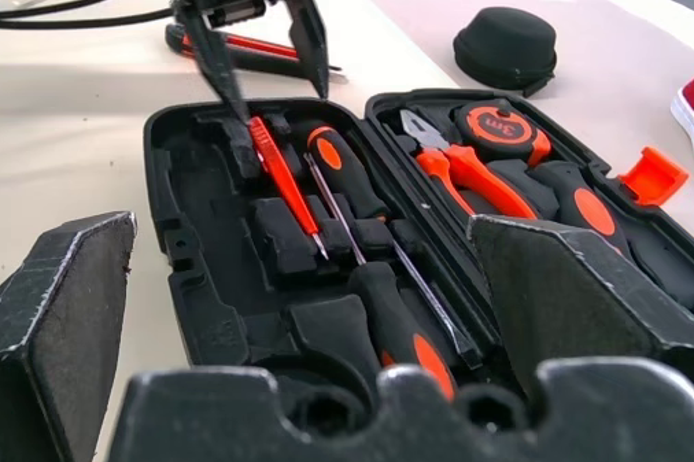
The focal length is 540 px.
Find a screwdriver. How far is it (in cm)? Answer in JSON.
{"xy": [401, 340], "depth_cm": 23.2}
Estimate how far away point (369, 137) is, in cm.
34.2
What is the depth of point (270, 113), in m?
0.355
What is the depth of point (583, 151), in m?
0.362
